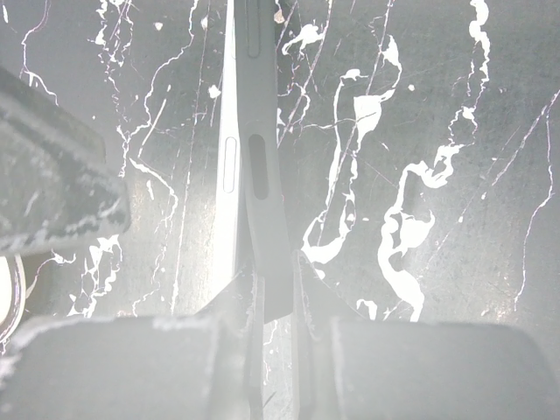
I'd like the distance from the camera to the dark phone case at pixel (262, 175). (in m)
0.106 m
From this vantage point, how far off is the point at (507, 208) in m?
0.156 m
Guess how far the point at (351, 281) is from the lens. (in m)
0.174 m
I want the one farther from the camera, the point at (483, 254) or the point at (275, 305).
The point at (483, 254)
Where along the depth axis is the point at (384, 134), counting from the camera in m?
0.165 m
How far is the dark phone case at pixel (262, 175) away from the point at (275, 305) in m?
0.042 m
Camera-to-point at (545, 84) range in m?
0.149 m
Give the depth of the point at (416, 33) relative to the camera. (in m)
0.158 m
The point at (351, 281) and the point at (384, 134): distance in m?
0.074 m
